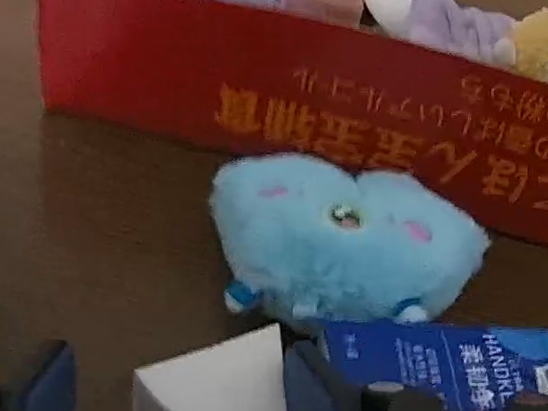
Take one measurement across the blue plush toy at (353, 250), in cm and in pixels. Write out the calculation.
Actual size ≈ 8.6 cm
Endpoints: (213, 225), (476, 273)
Apparent size = √((476 − 213)² + (273 − 225)²) = 267 px
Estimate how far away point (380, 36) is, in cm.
23.4
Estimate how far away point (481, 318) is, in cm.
21.7
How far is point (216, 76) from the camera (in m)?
0.27
